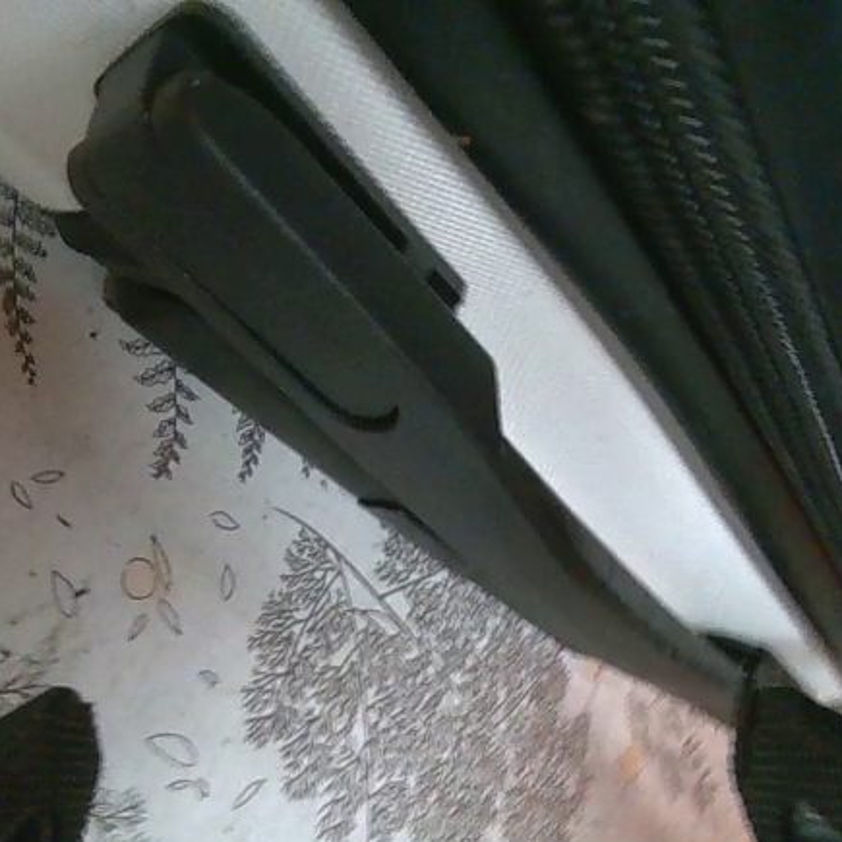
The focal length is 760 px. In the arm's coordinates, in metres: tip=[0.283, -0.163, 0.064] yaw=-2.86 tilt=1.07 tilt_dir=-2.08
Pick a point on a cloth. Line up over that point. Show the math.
Cloth: at (24, 508)
Going straight down, the gripper lands at: (137, 693)
Gap right in the picture ~ -0.022 m
Gap up in the picture ~ 0.030 m
Picture right, in the arm's axes = (cos(yaw), sin(yaw)) = (cos(-2.86), sin(-2.86)) = (-0.961, -0.278)
Picture up, in the arm's axes = (-sin(yaw), cos(yaw)) = (0.278, -0.961)
Move = gap right * picture right + gap up * picture up = -0.022 * (-0.961, -0.278) + 0.030 * (0.278, -0.961) = (0.029, -0.023) m
New position = tip + move = (0.283, -0.163) + (0.029, -0.023) = (0.312, -0.186) m
Distance to move = sqrt(0.029**2 + (-0.023)**2) = 0.037 m
Lined up already (within 0.02 m)? 0.037 >= 0.02, so no
